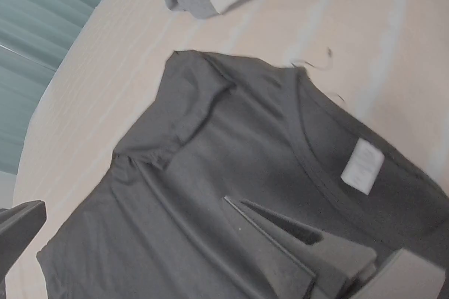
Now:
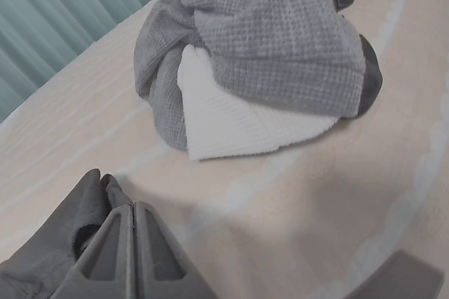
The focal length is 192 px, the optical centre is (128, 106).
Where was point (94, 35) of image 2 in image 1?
[90, 2]
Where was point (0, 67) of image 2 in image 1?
[13, 64]
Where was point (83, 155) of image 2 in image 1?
[147, 58]
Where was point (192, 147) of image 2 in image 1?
[217, 7]
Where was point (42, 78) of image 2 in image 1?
[55, 59]
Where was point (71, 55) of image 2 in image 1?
[74, 27]
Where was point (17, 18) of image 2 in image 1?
[14, 14]
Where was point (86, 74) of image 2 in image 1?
[108, 27]
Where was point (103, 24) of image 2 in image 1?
out of view
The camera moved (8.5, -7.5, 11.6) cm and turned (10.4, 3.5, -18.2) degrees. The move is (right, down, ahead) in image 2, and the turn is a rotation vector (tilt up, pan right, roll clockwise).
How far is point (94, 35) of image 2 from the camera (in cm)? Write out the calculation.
In image 1: (90, 2)
Lens distortion: too large to triangulate
Depth: about 127.8 cm
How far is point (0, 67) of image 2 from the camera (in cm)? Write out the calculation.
In image 1: (13, 64)
Lens distortion: too large to triangulate
Depth: about 130.7 cm
